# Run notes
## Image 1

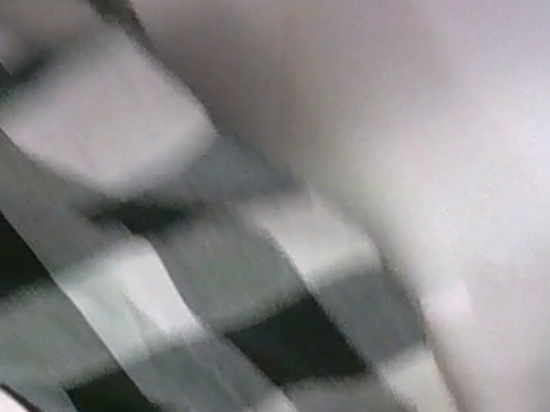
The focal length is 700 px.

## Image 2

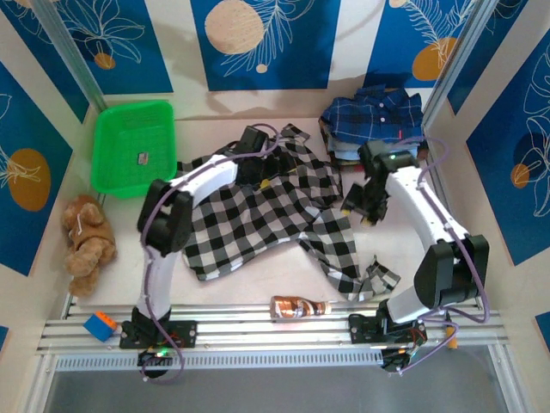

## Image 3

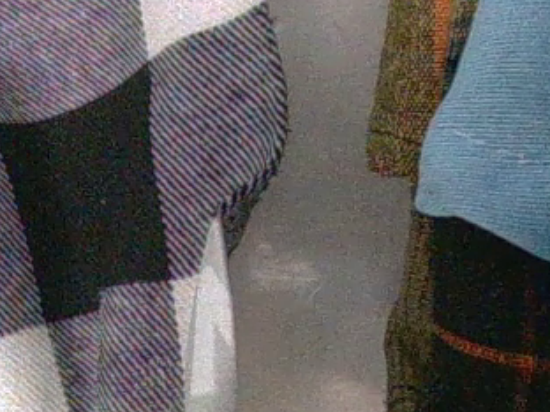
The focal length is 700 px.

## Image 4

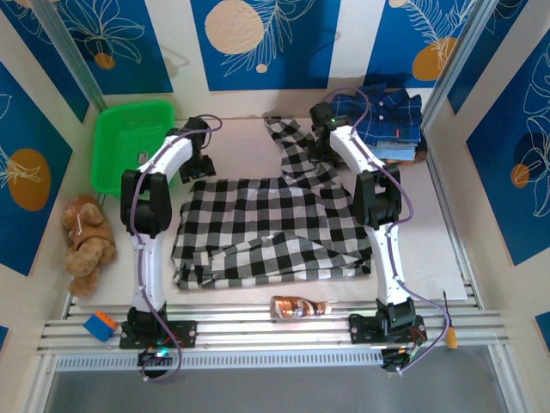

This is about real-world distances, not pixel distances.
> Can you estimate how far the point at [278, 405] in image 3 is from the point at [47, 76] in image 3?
2.9 in.
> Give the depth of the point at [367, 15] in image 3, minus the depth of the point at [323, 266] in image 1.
-4.0 in.
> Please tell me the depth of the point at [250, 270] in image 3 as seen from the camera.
5.1 in.
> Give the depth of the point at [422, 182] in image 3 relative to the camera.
3.4 in.
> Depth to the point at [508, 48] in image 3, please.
3.2 in.
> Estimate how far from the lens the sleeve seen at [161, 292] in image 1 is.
9.5 in.
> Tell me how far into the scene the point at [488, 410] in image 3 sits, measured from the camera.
3.7 in.
